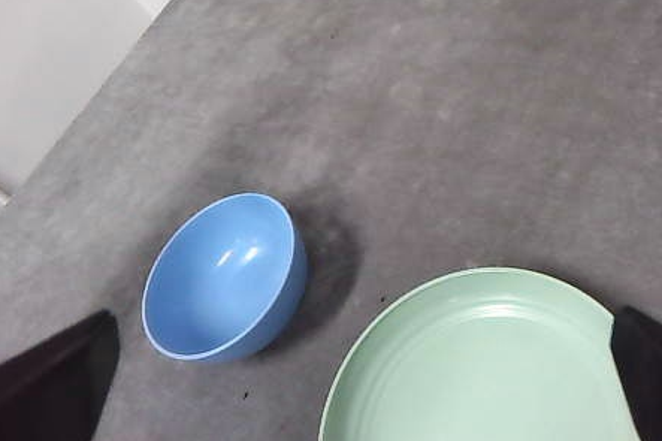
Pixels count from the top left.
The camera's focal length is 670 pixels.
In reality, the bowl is 5.2 inches wide.
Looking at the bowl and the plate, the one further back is the bowl.
